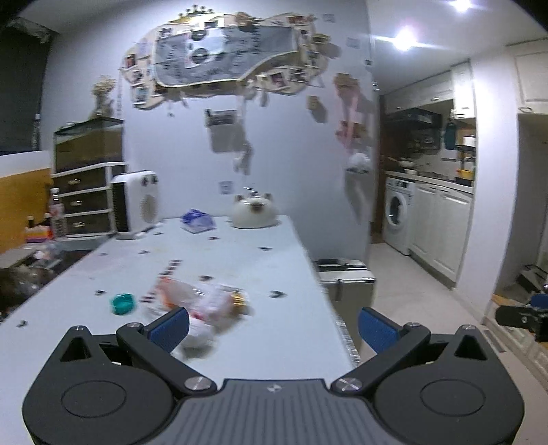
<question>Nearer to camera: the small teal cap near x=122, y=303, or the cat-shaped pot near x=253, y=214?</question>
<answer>the small teal cap</answer>
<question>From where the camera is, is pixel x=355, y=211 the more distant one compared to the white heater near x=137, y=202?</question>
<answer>yes</answer>
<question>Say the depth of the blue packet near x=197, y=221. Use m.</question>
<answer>around 0.865 meters</answer>
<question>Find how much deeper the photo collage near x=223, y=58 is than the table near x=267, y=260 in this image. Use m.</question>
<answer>around 0.202 meters</answer>
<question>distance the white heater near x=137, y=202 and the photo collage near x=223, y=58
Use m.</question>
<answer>around 0.697 meters</answer>
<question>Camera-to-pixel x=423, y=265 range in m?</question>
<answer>around 2.291 meters</answer>
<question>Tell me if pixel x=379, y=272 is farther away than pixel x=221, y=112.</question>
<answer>yes</answer>
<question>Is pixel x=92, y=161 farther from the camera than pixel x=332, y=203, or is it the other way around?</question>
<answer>pixel x=332, y=203</answer>
